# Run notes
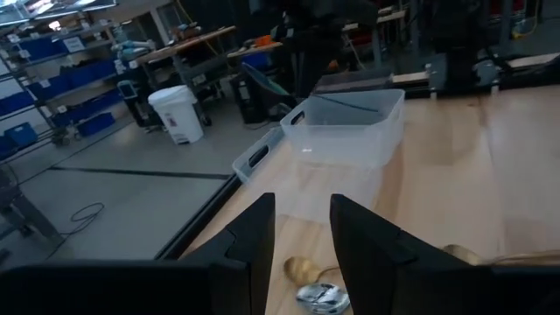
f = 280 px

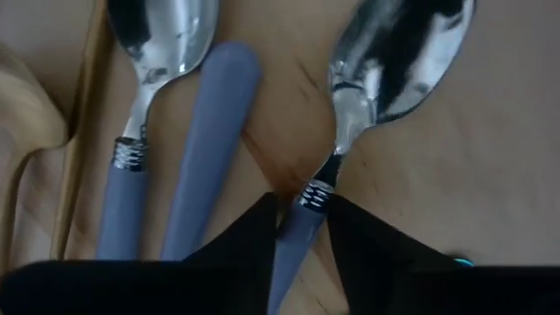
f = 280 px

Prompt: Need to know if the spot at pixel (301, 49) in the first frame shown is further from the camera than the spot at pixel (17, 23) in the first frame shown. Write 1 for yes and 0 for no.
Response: 0

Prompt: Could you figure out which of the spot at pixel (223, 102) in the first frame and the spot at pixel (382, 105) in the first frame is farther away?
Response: spot at pixel (223, 102) in the first frame

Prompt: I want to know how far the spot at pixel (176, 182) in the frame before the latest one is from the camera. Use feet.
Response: 8.1

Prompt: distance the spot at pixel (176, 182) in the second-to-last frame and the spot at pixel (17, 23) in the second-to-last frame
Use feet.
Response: 13.6

